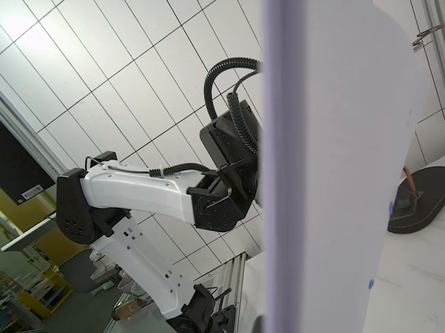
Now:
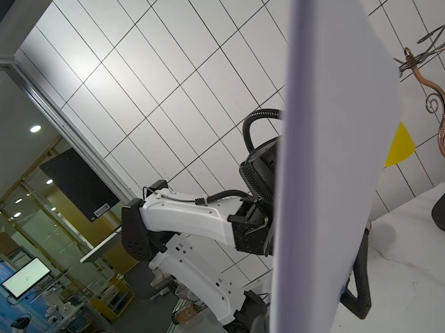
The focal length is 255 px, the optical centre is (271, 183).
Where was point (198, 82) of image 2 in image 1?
[155, 59]
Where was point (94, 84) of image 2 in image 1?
[28, 46]
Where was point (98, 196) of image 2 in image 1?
[28, 175]
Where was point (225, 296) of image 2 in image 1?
[174, 289]
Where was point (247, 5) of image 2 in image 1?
out of view
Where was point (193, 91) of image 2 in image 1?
[148, 68]
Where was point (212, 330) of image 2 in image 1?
[156, 326]
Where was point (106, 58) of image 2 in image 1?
[45, 17]
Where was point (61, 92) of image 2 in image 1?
out of view
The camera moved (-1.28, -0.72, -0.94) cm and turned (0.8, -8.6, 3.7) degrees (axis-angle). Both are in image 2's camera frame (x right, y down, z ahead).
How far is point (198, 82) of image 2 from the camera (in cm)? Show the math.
Match in image 1: (155, 59)
Lens distortion: small, but non-square pixels can throw off triangulation
Depth by eye ≈ 67.1 cm
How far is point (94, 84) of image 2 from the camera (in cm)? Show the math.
Match in image 1: (28, 46)
Lens distortion: small, but non-square pixels can throw off triangulation
Depth by eye ≈ 68.9 cm
